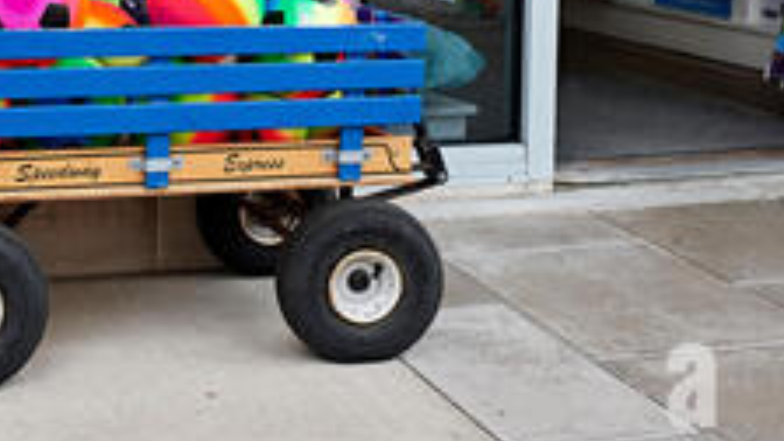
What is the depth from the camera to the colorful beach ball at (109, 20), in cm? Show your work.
Edges: (108, 0), (108, 67)
Real span across the line of sight ≈ 14.5 cm
Apparent span = 67 - 0 = 67 px
Focal length ≈ 1640 px
Distance = focal length · real span / apparent span = 1640 · 14.5 / 67 = 354.9 cm
